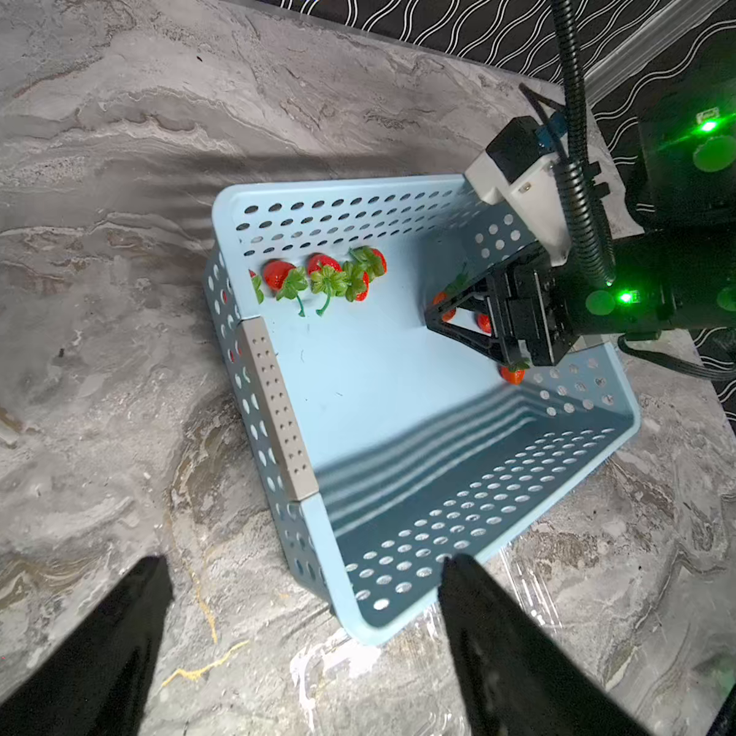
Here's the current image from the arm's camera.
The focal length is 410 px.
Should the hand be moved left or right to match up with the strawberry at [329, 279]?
Right

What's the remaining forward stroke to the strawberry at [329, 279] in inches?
9.0 in

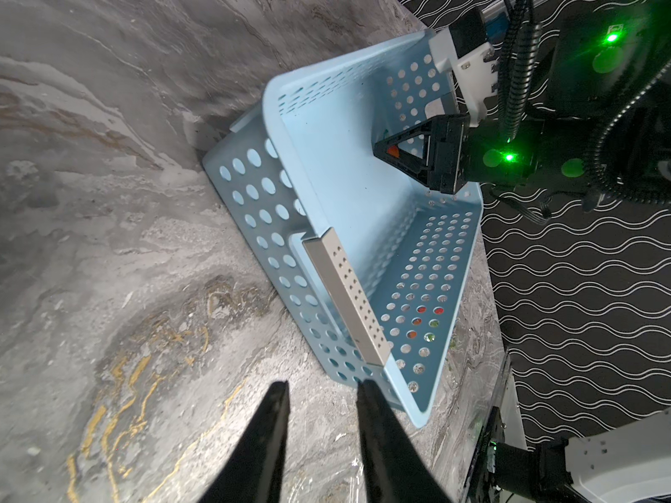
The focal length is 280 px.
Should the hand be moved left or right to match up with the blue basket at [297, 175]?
Left

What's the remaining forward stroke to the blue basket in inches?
2.3 in

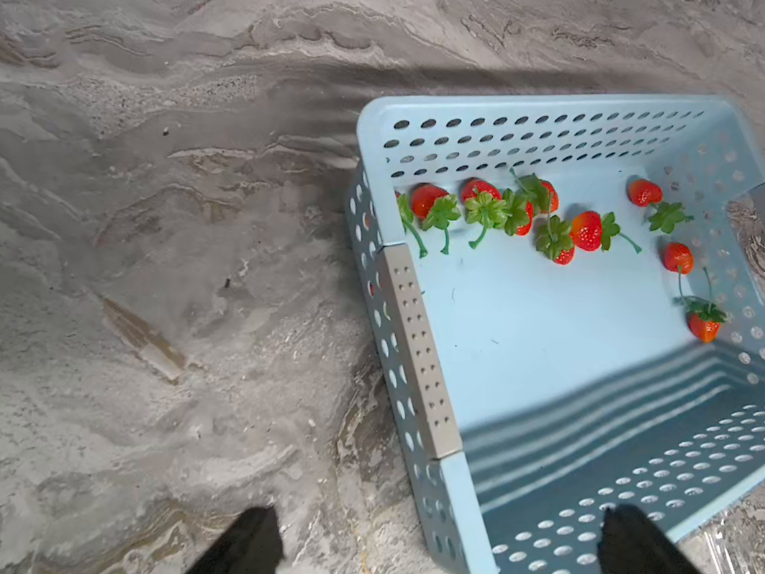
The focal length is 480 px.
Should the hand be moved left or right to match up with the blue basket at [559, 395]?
Right

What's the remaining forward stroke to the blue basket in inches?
7.1 in

